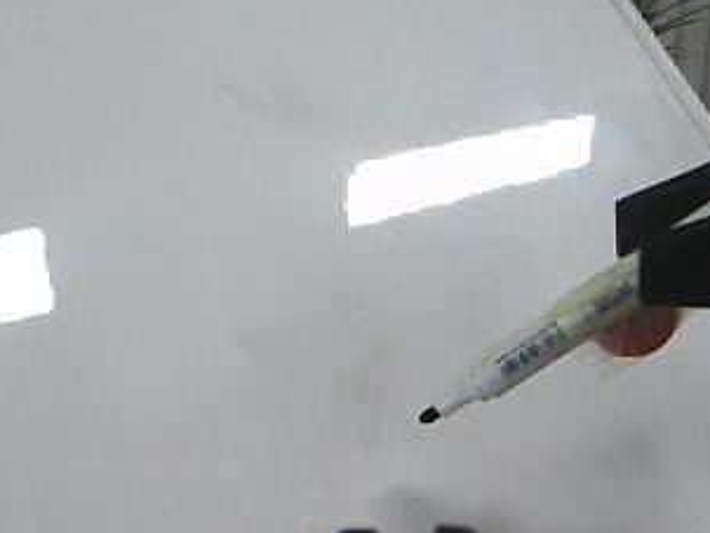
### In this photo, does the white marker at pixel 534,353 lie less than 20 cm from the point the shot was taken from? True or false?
false

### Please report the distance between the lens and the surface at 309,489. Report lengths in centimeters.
Looks like 38.0 cm.

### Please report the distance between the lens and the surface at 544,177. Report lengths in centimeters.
Around 56.9 cm.

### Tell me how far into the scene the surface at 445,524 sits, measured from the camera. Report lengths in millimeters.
Depth: 406 mm.

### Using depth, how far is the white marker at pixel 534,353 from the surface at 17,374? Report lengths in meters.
It's about 0.156 m.

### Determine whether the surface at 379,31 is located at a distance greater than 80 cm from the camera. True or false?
false

